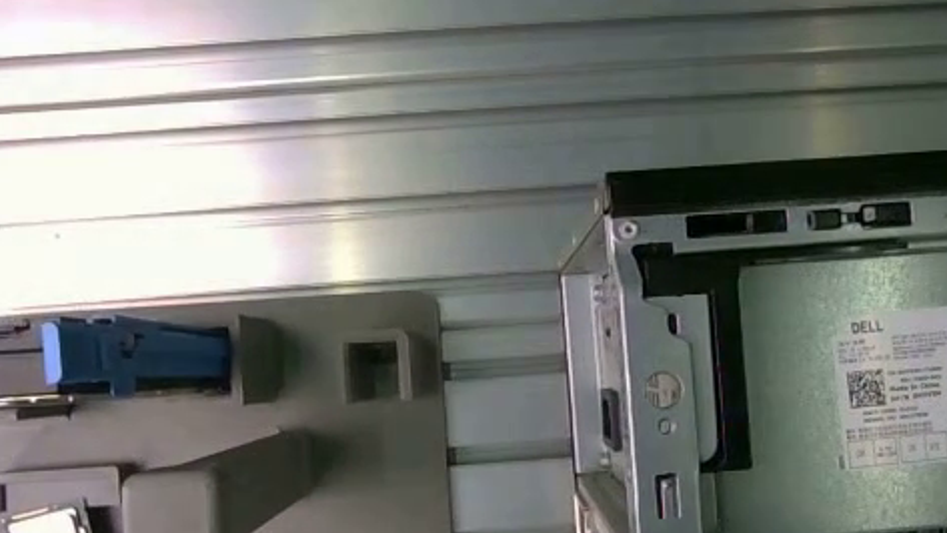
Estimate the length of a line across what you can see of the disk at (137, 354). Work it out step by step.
Real size: about 2.4 cm
Edges: (137, 319), (137, 393)
Size in pixels = 393 - 319 = 74 px
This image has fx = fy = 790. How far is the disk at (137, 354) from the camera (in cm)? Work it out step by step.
Depth = focal length * real size / size in pixels = 790 * 2.4 / 74 = 25.6 cm
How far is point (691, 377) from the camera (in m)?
0.201
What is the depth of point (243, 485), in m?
0.260
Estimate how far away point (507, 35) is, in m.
0.379
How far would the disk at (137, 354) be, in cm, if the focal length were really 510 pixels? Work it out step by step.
Depth = focal length * real size / size in pixels = 510 * 2.4 / 74 = 16.5 cm
